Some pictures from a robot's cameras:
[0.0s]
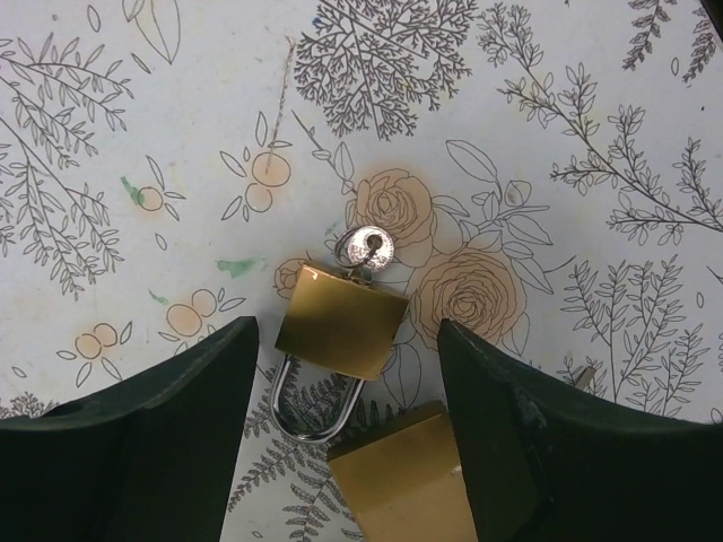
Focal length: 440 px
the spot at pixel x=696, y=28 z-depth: 0.138 m.
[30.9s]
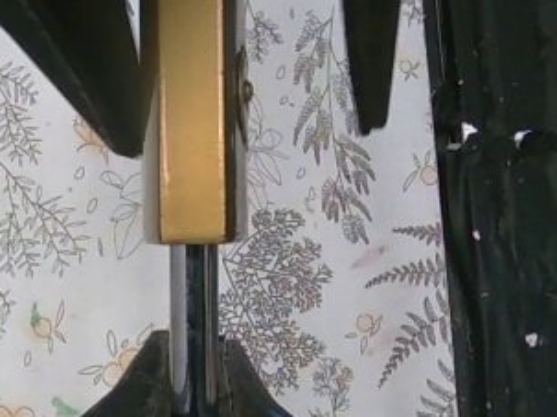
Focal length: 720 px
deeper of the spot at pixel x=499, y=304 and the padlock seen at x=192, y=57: The spot at pixel x=499, y=304.
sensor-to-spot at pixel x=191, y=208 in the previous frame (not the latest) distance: 0.148 m.
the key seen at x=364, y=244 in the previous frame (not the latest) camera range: 0.148 m.
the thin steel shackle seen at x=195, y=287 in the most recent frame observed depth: 0.095 m.
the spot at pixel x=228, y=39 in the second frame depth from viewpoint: 0.091 m.
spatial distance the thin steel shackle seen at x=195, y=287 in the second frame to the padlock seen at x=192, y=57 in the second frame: 0.029 m.
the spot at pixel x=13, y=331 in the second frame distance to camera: 0.295 m.
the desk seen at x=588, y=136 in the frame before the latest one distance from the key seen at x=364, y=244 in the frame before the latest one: 0.082 m.
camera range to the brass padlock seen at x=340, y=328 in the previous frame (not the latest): 0.144 m.
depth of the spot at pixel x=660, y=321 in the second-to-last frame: 0.156 m.
